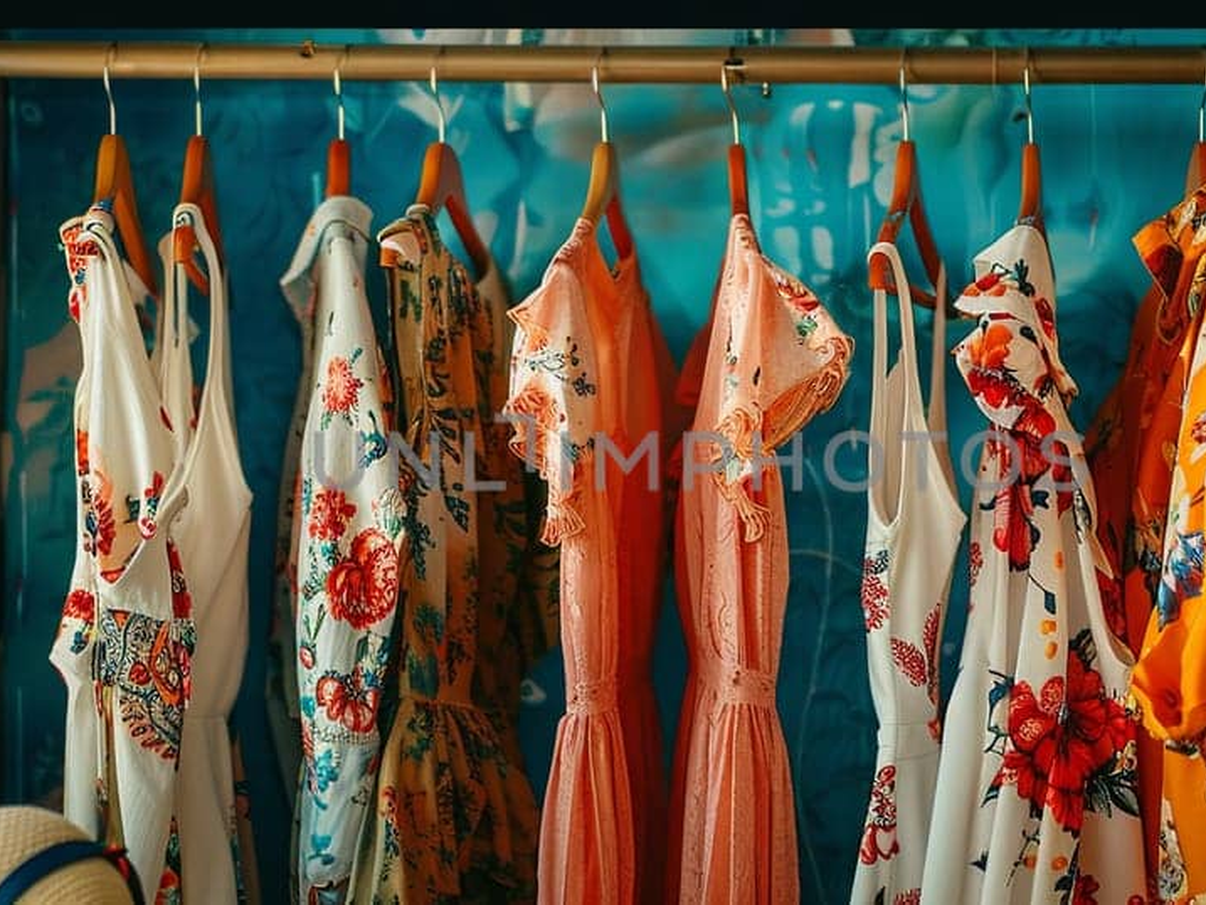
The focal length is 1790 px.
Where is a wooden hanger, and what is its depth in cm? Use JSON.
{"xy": [909, 209], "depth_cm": 167.5}
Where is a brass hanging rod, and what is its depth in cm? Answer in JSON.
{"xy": [930, 63], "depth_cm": 163.1}
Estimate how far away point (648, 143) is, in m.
1.869
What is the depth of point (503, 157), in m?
1.883
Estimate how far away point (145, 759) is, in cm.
158.2
